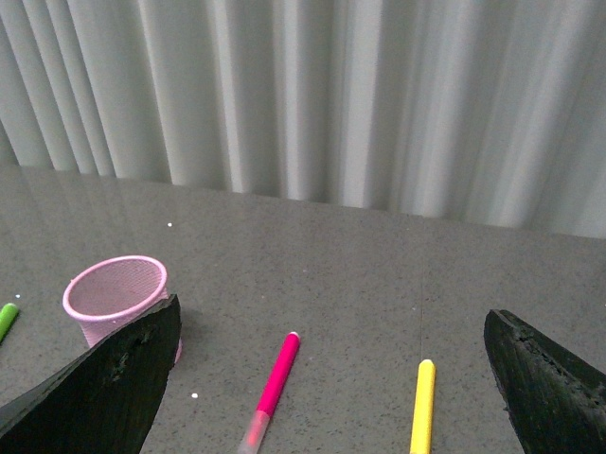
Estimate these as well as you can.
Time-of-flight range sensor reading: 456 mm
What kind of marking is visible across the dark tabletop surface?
Small, scattered light specks
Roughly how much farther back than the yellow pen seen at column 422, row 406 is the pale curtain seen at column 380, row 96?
24.9 cm.
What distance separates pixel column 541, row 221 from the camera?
62.0 cm.
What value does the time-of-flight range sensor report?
456 mm
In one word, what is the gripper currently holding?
Nothing
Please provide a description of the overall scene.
A dark grey surface holds a pink cup and several slender, stick-like objects in pink, yellow and green. A pale grey curtain with vertical folds hangs behind the surface. Two dark gripper fingers enter the view from the lower left and lower right.
